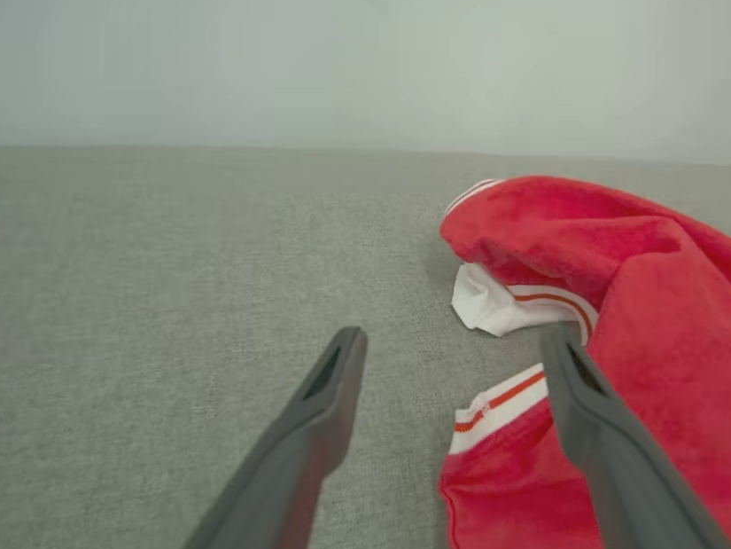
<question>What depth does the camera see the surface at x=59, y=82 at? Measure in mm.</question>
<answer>around 440 mm</answer>
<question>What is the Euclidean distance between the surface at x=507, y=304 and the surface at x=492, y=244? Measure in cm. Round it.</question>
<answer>around 3 cm</answer>
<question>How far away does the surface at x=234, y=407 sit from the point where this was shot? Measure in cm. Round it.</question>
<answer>around 18 cm</answer>
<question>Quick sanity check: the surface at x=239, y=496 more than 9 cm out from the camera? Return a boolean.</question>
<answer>false</answer>
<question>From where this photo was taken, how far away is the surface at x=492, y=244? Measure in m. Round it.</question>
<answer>around 0.20 m</answer>
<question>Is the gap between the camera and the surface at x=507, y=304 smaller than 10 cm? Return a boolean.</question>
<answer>false</answer>
